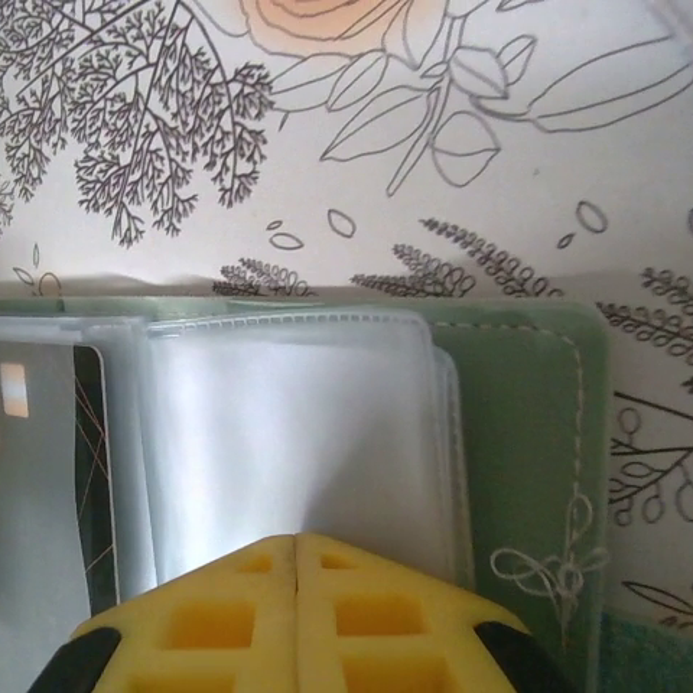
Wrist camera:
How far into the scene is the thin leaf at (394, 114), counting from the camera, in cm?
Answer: Approximately 8.1 cm.
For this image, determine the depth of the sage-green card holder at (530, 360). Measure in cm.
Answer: It's about 7.5 cm away.
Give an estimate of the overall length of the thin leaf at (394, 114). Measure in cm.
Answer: My estimate is 1.7 cm.
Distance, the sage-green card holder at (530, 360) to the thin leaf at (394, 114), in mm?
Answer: 40 mm
